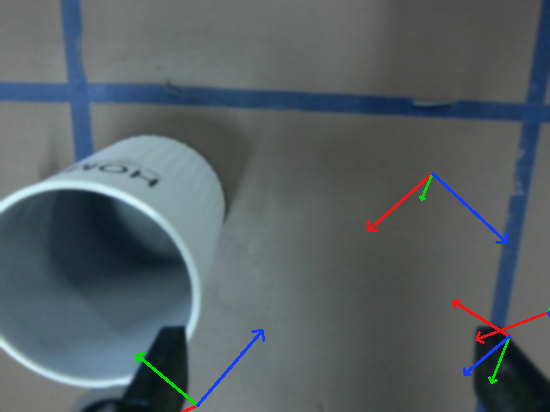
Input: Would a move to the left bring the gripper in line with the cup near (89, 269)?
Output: yes
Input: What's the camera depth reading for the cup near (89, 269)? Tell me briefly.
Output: Its depth is about 24.1 centimeters.
